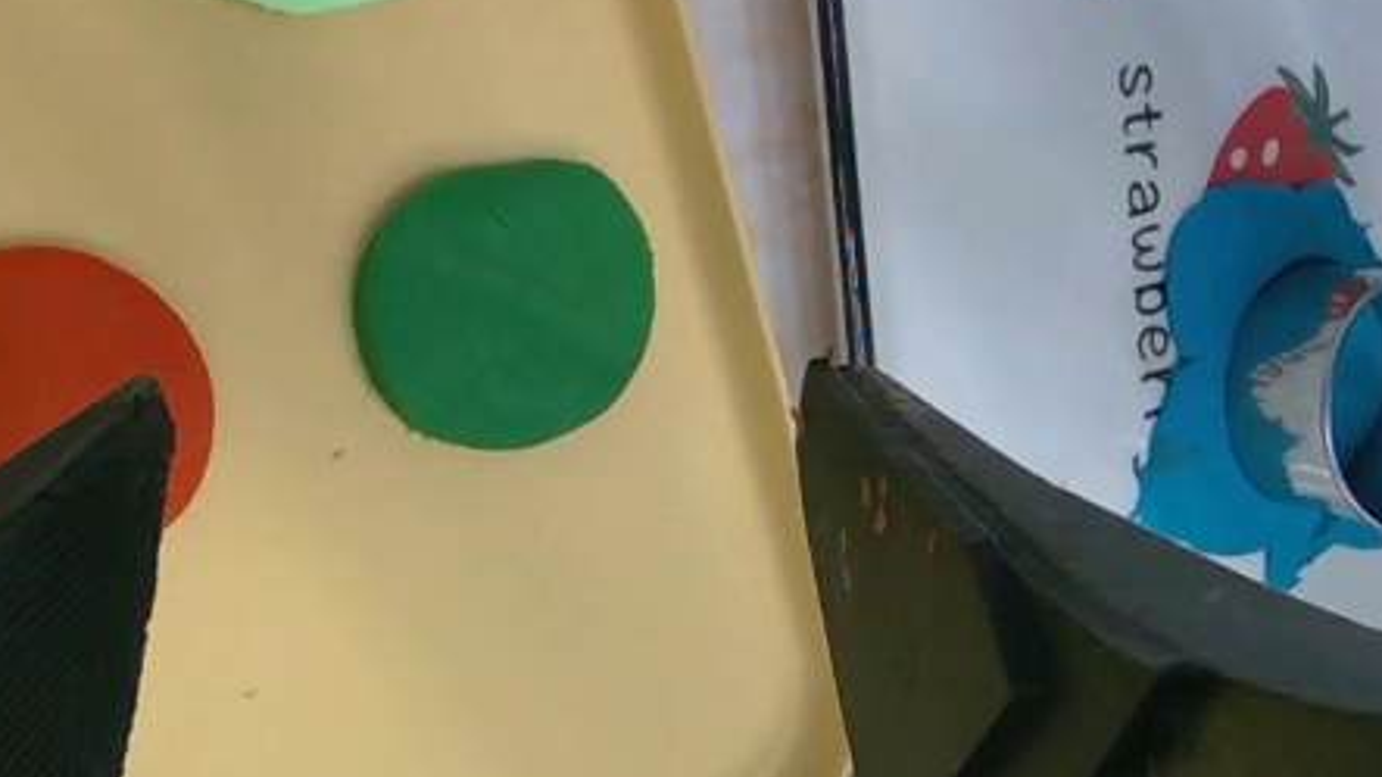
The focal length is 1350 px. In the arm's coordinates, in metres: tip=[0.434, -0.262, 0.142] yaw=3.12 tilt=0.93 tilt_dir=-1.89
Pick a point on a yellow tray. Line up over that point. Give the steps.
Yellow tray: at (488, 734)
Going straight down, the gripper lands at: (280, 332)
Error right in the image ≈ 0.045 m
Error up in the image ≈ -0.085 m
Image right, in the arm's axes = (cos(yaw), sin(yaw)) = (cos(3.12), sin(3.12)) = (-1.000, 0.022)
Image up, in the arm's axes = (-sin(yaw), cos(yaw)) = (-0.022, -1.000)
Move = error right * image right + error up * image up = 0.045 * (-1.000, 0.022) + (-0.085) * (-0.022, -1.000) = (-0.043, 0.086) m
Target = tip + move = (0.434, -0.262) + (-0.043, 0.086) = (0.391, -0.176) m
Length of the move = sqrt((-0.043)^2 + 0.086^2) = 0.096 m
Lined up already (within 0.02 m)? 0.096 >= 0.02, so no
